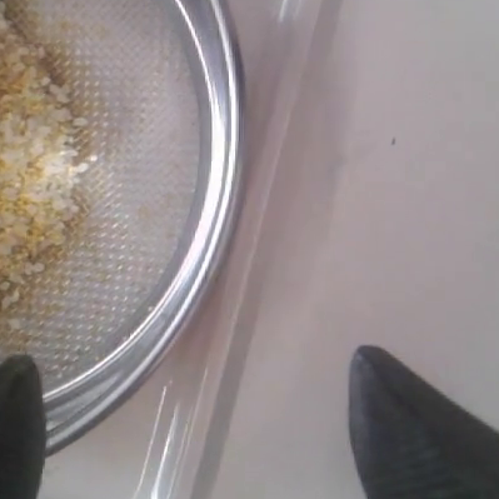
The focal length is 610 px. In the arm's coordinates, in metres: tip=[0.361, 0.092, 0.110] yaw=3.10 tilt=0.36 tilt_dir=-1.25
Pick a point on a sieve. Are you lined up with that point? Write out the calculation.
Sieve: at (133, 33)
Spot straight below the gripper: (218, 329)
Gap right in the image ≈ -0.030 m
Gap up in the image ≈ 0.100 m
Image right, in the arm's axes = (cos(yaw), sin(yaw)) = (cos(3.10), sin(3.10)) = (-0.999, 0.042)
Image up, in the arm's axes = (-sin(yaw), cos(yaw)) = (-0.042, -0.999)
Move = gap right × image right + gap up × image up = -0.030 × (-0.999, 0.042) + 0.100 × (-0.042, -0.999) = (0.026, -0.101) m
Goal = tip + move = (0.361, 0.092) + (0.026, -0.101) = (0.387, -0.009) m
Length of the move = √(0.026² + (-0.101)²) = 0.104 m
Lined up (within 0.02 m)? 0.104 ≥ 0.02, so no
